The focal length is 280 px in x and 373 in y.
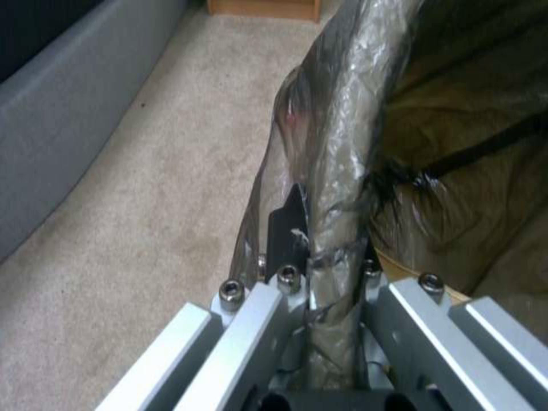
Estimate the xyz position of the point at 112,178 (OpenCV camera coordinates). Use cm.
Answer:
(-35.7, -4.7, 61.1)

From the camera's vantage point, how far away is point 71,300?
1.533 ft

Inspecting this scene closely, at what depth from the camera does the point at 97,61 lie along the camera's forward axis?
1.985 feet

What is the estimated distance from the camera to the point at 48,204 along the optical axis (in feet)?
1.819

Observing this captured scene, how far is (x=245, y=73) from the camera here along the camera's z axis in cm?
81.1

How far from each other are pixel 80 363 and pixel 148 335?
100 mm

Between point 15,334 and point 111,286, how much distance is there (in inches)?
5.74

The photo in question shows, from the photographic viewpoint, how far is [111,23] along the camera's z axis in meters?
0.629

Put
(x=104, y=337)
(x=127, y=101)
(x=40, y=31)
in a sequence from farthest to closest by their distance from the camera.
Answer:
(x=127, y=101) → (x=40, y=31) → (x=104, y=337)

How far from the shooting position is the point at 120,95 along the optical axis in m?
0.696

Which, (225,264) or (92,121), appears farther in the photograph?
(92,121)

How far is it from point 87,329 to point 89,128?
0.346 metres

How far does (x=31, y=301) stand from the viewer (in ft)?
1.534

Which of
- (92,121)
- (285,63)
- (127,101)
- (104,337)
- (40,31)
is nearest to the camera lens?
(104,337)

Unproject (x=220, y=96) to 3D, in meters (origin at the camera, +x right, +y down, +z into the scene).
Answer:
(-0.146, -0.227, 0.759)

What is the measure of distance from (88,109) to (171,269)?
34.6 cm

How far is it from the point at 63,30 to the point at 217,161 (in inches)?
13.87

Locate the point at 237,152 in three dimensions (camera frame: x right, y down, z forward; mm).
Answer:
(-82, -94, 641)

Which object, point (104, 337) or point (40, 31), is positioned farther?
point (40, 31)

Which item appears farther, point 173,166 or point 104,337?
point 173,166

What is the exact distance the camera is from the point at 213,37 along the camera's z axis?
92.7 centimetres

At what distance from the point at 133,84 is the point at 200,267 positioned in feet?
1.588

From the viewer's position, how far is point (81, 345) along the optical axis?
42.9 centimetres
